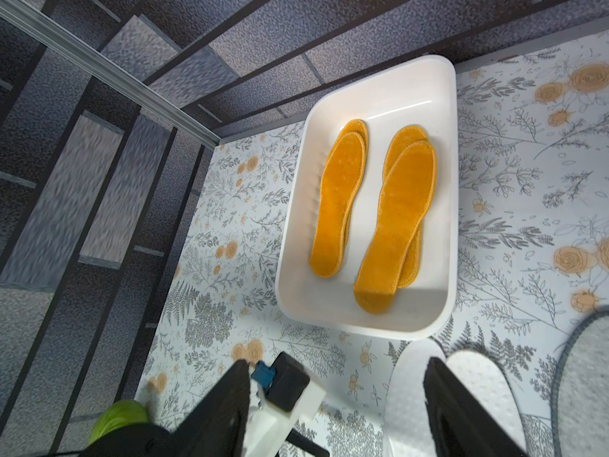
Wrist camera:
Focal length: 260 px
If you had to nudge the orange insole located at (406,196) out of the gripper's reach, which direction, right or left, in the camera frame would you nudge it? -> right
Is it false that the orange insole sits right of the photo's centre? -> no
